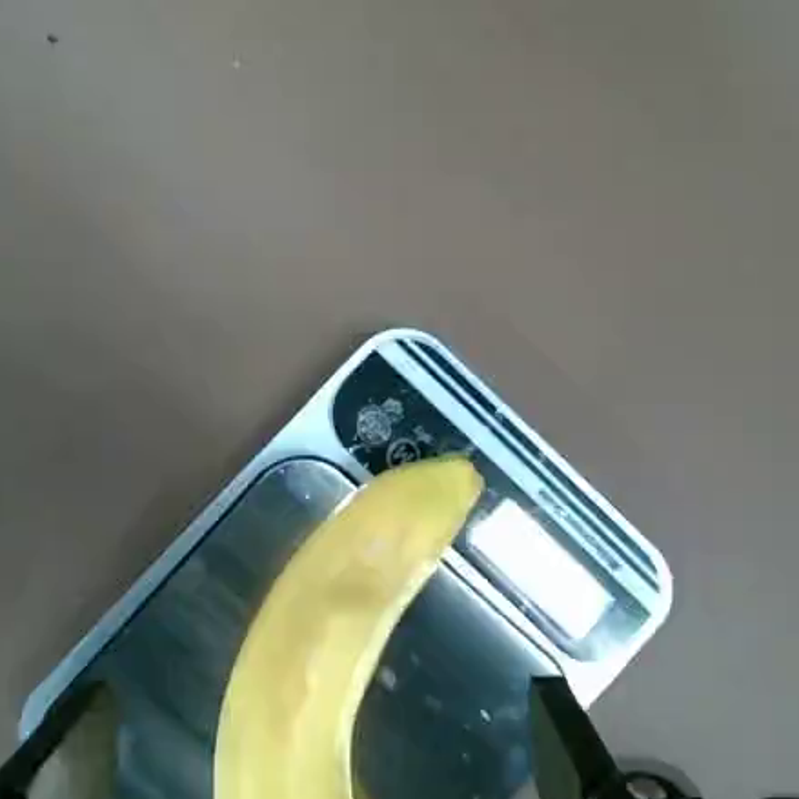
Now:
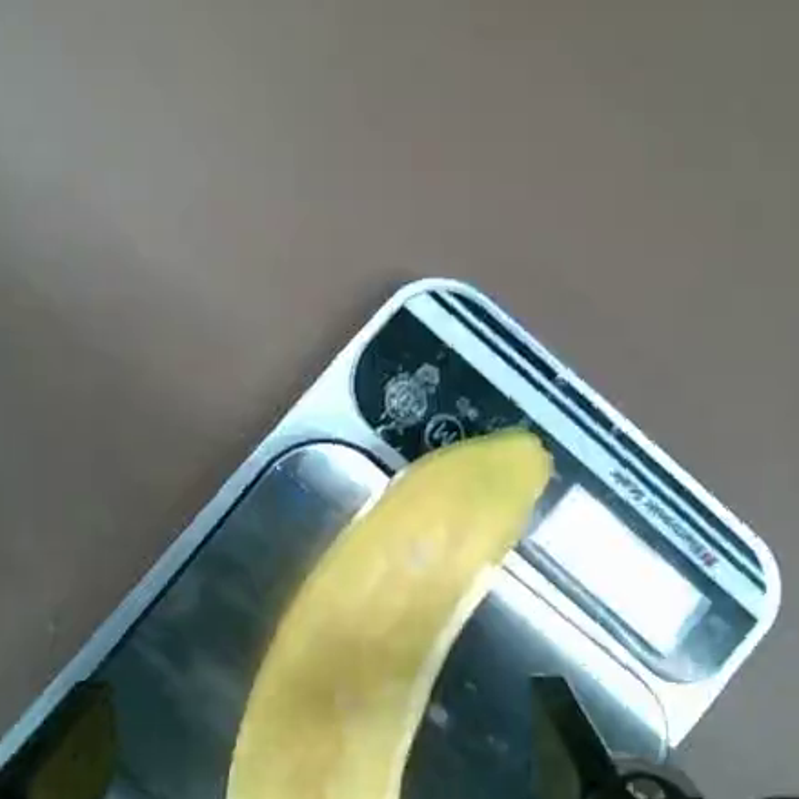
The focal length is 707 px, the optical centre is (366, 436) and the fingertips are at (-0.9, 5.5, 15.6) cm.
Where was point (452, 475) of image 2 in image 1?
[403, 489]
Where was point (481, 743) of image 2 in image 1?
[421, 701]
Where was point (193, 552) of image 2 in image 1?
[197, 542]
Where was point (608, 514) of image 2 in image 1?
[534, 524]
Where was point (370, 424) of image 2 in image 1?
[344, 445]
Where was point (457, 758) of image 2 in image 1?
[402, 712]
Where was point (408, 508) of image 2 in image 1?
[368, 513]
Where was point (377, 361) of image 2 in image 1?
[352, 394]
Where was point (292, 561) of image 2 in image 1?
[275, 552]
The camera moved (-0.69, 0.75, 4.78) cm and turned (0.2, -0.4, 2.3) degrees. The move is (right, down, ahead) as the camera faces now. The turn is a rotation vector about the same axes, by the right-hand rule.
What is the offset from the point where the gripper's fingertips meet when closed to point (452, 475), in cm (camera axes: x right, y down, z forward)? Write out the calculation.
Same point in image 1: (403, 489)
Lens distortion: small
Without the rotation = (403, 489) rotated by (-0.2, 0.4, -2.3) degrees = (410, 490)
Shift in x = 410 − 452 = -42 px
Pixels from centre = 410 − 366 = 44 px
Depth = (focal length × move right − pixels from centre × move ahead) ÷ shift = (707 × (-0.69) − 44 × 4.78) ÷ (-42) = (-487.83 − 210.32) ÷ (-42) = -698.15 ÷ (-42) = 16.6 cm
Right of the camera = (x − centre x) × depth ÷ focal length = (452 − 366) × 16.6 ÷ 707 = 2.0 cm
Down from the camera = (y − centre y) × depth ÷ focal length = (475 − 436) × 16.6 ÷ 707 = 0.9 cm
Offset = (right, down, depth) − fingertips = (2.0, 0.9, 16.6) − (-0.9, 5.5, 15.6) = (2.9, -4.6, 1.0) cm
Between the fingers? no
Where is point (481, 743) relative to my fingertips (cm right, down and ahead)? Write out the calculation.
Same point in image 1: (421, 701)
Lens distortion: small
Without the rotation = (421, 701) rotated by (-0.2, 0.4, -2.3) degrees = (437, 701)
Shift in x = 437 − 481 = -44 px
Pixels from centre = 437 − 366 = 71 px
Depth = (focal length × move right − pixels from centre × move ahead) ÷ shift = (707 × (-0.69) − 71 × 4.78) ÷ (-44) = (-487.83 − 339.38) ÷ (-44) = -827.21 ÷ (-44) = 18.8 cm
Right of the camera = (x − centre x) × depth ÷ focal length = (481 − 366) × 18.8 ÷ 707 = 3.1 cm
Down from the camera = (y − centre y) × depth ÷ focal length = (743 − 436) × 18.8 ÷ 707 = 8.2 cm
Offset = (right, down, depth) − fingertips = (3.1, 8.2, 18.8) − (-0.9, 5.5, 15.6) = (4.0, 2.7, 3.2) cm
Between the fingers? no
